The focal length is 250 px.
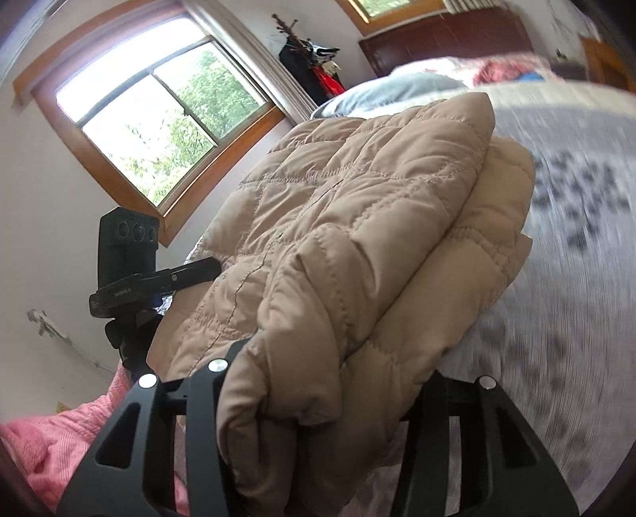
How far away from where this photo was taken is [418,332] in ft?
0.245

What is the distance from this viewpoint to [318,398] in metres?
0.064

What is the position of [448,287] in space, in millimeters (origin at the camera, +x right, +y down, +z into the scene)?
(46, 9, 79)

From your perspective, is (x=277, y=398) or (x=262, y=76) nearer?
(x=277, y=398)

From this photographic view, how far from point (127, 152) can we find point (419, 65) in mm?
2414

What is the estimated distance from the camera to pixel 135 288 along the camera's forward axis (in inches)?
5.33

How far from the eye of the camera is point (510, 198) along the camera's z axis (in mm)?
82

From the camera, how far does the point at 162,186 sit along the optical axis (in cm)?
134.5

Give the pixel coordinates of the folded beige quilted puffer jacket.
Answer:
(358, 223)

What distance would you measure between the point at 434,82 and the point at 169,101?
1.727 metres

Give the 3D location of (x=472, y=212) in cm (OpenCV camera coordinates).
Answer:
(6.5, -2.1, 8.8)

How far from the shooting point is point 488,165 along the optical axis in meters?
0.092

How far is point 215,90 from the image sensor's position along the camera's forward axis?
5.002ft

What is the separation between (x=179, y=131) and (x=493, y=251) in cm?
191.5

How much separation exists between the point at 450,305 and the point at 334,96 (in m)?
2.382

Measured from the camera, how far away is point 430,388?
0.219 feet

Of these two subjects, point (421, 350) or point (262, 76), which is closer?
point (421, 350)

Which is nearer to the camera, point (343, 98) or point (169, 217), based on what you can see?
point (343, 98)
